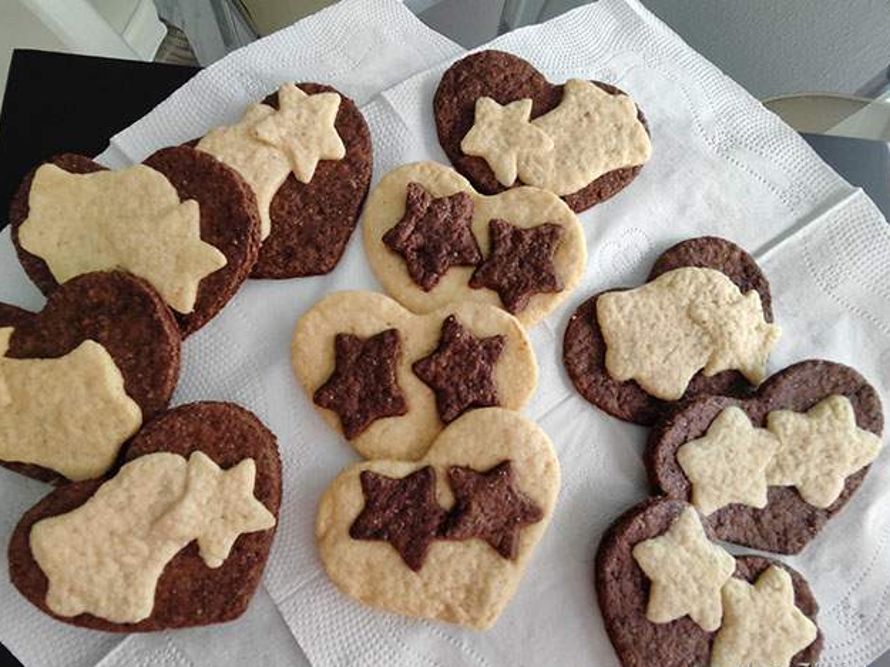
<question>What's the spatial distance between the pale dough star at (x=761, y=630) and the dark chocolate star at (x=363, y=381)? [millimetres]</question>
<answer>122</answer>
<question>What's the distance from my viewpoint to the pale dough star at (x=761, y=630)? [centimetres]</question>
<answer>25.2</answer>
